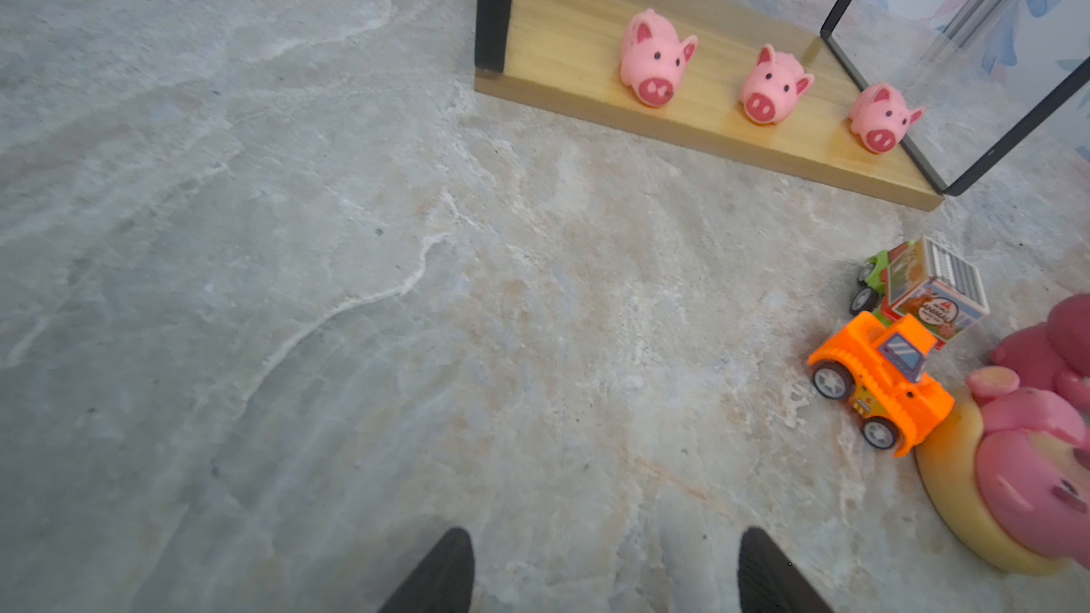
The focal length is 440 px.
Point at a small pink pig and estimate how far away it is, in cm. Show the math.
Pixel: (656, 56)
Opposite edges: (636, 95), (668, 21)
Size in the image = sqrt((668 - 636)^2 + (95 - 21)^2) = 81 px
Actual size: about 3.9 cm
Distance = focal length * actual size / size in the image = 440 * 3.9 / 81 = 21.2 cm
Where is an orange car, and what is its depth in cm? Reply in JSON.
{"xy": [867, 364], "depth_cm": 15.3}
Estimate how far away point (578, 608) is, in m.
0.102
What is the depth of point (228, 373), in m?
0.106
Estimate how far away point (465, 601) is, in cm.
8.9
